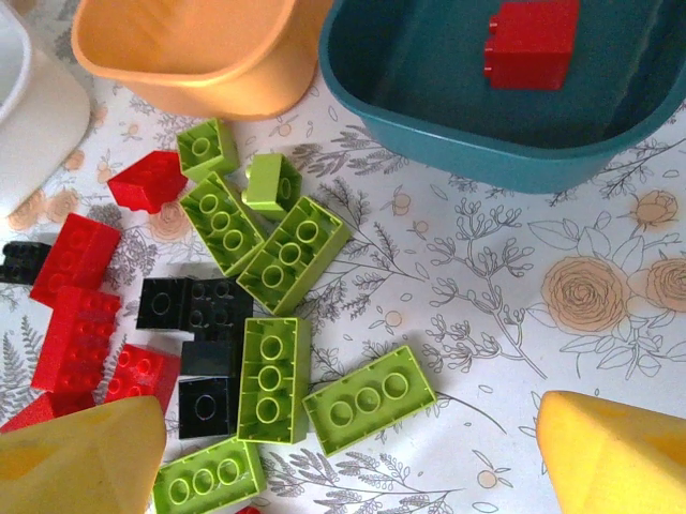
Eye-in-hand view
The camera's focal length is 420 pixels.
### What is the distance between the camera and the long lime lego at (368, 399)? Answer in inches.
around 8.5 inches

### What's the z-distance of point (120, 319) from the camera? Answer in inches.
around 11.2 inches

### Tell me the distance between the camera and the teal tray at (429, 75). Answer in inches.
around 10.3 inches

### Point (361, 297): more than 20 inches from the lens or not?
no

### At what distance from the camera does point (199, 252) appear? Answer in inches.
around 11.0 inches

